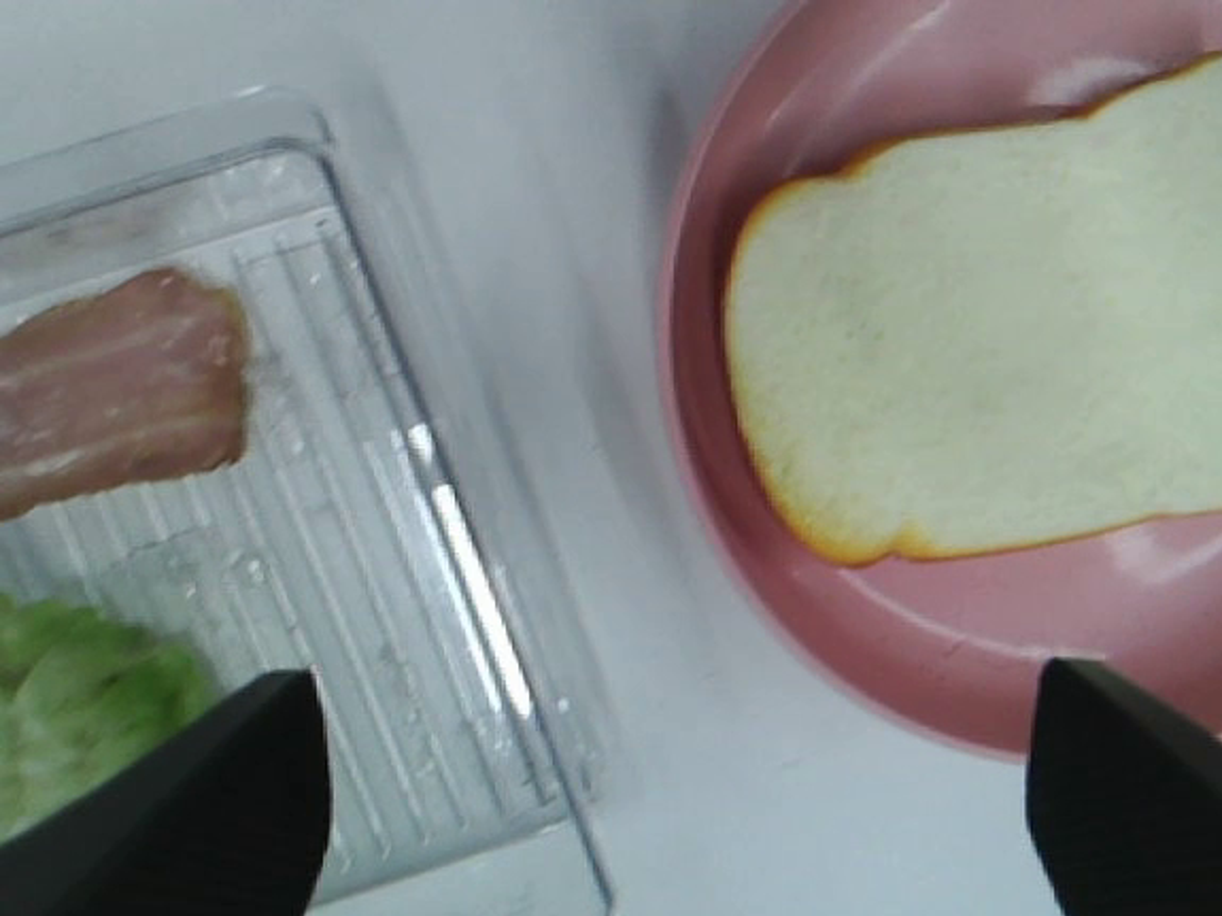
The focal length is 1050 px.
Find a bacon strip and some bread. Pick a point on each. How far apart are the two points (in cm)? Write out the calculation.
Bacon strip: pixel (120, 381), depth ≈ 25.4 cm
Bread: pixel (1004, 338), depth ≈ 24.6 cm
Offset in the image plane ≈ 21.0 cm
Depth offset = 25.4 - 24.6 = 0.8 cm
Distance = sqrt(offset in the image plane^2 + depth offset^2) = sqrt(21.0^2 + 0.8^2) = 21.0 cm
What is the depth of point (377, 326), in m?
0.260
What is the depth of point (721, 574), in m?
0.276
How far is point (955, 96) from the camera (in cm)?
25.7
